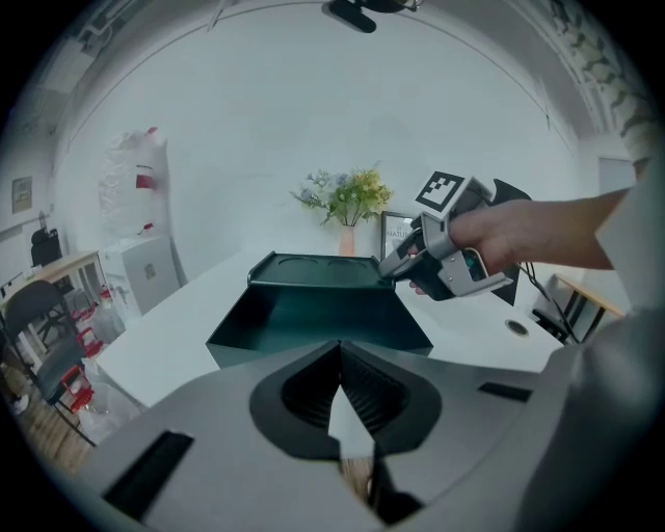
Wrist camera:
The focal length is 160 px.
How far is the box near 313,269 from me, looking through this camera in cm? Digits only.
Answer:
29.9
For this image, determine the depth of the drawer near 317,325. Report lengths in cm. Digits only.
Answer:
25.7
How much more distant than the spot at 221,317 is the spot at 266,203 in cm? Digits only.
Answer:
32.3
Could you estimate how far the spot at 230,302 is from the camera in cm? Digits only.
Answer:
27.9
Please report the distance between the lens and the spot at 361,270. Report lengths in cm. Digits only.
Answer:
31.0
